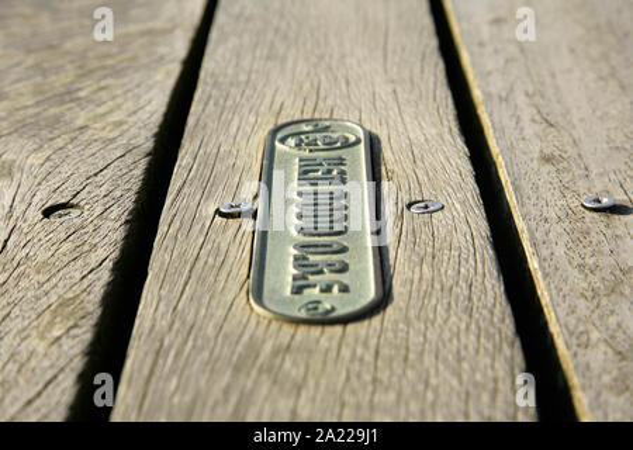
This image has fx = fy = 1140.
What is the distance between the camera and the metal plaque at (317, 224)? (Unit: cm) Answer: 26.5
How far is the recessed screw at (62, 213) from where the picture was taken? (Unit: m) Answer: 0.278
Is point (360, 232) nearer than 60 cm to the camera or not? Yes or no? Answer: Yes
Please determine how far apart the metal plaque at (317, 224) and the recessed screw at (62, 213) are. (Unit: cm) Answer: 6.3
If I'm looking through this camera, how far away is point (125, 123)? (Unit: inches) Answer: 12.5
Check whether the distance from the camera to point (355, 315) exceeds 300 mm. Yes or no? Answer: No
